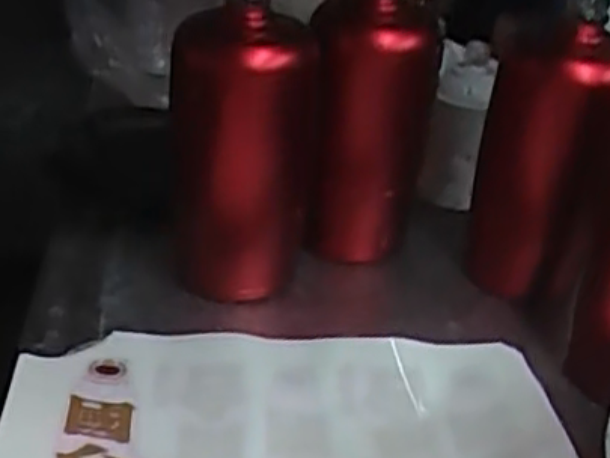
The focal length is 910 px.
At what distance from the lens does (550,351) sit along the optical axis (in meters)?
0.54

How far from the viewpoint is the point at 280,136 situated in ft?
1.91

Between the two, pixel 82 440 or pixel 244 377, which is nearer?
pixel 82 440

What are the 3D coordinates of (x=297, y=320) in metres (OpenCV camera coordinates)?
(-0.005, 0.056, 0.562)

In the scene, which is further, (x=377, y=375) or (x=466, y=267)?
(x=466, y=267)

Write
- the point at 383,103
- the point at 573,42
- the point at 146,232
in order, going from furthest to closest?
1. the point at 146,232
2. the point at 383,103
3. the point at 573,42

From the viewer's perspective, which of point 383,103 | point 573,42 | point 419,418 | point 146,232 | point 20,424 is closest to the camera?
point 20,424

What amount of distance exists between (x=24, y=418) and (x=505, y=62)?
0.34 metres

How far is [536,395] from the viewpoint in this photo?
0.47m

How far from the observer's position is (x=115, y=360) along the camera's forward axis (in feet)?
1.54

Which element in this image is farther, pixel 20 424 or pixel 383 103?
pixel 383 103

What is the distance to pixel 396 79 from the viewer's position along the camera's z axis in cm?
58.4

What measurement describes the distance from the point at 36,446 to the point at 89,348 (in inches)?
3.10

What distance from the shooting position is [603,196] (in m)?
0.52

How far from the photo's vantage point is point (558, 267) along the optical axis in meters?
0.56

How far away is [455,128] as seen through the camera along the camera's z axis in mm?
648

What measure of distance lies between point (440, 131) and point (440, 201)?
0.06 m

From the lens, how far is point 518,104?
57.0 cm

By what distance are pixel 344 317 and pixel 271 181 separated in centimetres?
11.1

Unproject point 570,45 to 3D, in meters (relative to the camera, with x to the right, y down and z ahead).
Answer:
(0.153, -0.105, 0.528)

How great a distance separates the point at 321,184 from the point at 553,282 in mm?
166

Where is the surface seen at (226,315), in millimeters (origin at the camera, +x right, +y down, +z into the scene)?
(-48, 53, 556)

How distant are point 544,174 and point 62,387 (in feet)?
1.03
